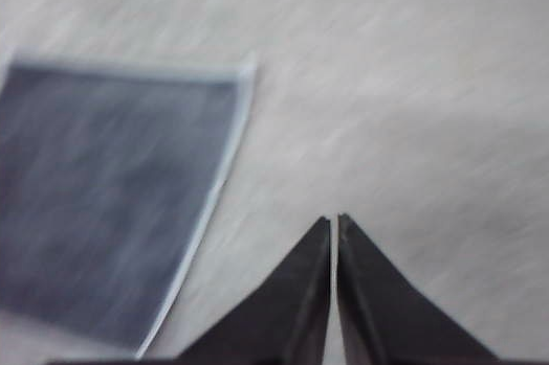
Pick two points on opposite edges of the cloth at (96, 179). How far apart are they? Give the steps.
Actual size ≈ 21.4 cm
Edge pixels: (46, 324), (135, 69)
Size in pixels = sqrt((135 - 46)^2 + (324 - 69)^2) = 270 px
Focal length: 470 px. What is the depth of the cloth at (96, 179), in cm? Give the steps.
Depth = focal length * actual size / size in pixels = 470 * 21.4 / 270 = 37.3 cm
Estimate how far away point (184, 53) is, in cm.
43.3
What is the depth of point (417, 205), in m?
0.325
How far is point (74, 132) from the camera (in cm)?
40.9
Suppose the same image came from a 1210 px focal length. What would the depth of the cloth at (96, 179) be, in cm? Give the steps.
Depth = focal length * actual size / size in pixels = 1210 * 21.4 / 270 = 95.9 cm
